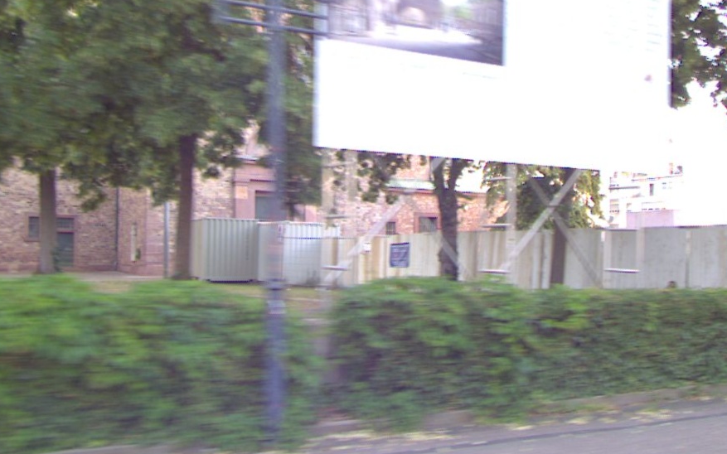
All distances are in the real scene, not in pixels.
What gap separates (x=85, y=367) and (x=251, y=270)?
29926mm

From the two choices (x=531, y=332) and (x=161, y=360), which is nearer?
(x=161, y=360)

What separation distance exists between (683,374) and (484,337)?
2.59 metres

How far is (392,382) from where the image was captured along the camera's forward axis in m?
6.84

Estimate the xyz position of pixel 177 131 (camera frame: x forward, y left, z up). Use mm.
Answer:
(15641, 3541, 1746)

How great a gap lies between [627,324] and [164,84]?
10.00m

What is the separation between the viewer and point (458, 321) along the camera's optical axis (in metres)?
7.02

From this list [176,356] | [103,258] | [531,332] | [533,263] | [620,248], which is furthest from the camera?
[103,258]

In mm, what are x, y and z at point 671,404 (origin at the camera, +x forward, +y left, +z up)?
(7643, -2898, -1614)

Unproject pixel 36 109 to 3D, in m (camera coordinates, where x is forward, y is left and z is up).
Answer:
(12.63, 5.04, 1.73)

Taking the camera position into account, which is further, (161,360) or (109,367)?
(161,360)

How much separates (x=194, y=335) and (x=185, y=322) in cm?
16

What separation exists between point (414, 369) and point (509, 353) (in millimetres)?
1112

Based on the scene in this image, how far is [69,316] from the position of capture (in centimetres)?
528

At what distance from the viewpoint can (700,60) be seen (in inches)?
476

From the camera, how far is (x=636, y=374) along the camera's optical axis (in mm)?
8122

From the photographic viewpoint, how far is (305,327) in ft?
21.4

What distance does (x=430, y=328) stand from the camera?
22.7 ft

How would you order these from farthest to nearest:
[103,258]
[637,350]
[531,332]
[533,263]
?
1. [103,258]
2. [533,263]
3. [637,350]
4. [531,332]

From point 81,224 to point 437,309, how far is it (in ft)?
155

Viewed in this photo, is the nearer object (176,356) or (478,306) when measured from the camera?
(176,356)

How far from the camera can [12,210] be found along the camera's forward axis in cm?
4865

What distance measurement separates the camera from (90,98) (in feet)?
43.6
